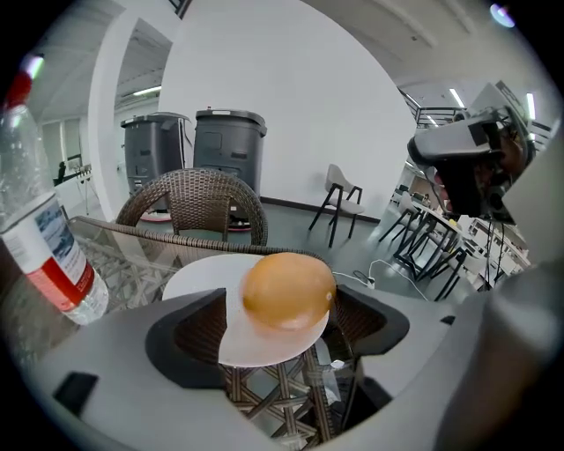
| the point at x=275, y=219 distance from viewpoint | 1.60 meters |
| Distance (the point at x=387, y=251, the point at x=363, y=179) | 1.13 meters |
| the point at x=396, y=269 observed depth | 1.24 meters |
